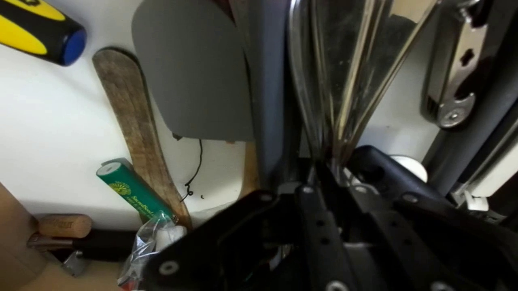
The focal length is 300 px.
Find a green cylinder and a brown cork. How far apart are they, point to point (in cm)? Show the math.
Green cylinder: at (117, 176), depth: about 22.3 cm
Brown cork: at (58, 225), depth: about 29.1 cm
Gap across the image: about 10.7 cm
Depth gap = 29.1 - 22.3 = 6.8 cm
Distance = sqrt(gap across the image^2 + depth gap^2) = sqrt(10.7^2 + 6.8^2) = 12.7 cm
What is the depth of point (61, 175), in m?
0.26
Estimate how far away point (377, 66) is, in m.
0.13
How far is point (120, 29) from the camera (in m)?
0.15
